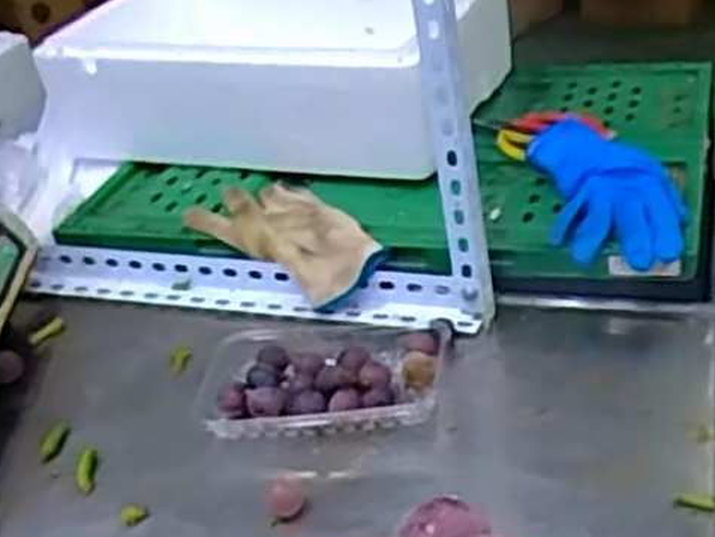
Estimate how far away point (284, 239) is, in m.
0.878
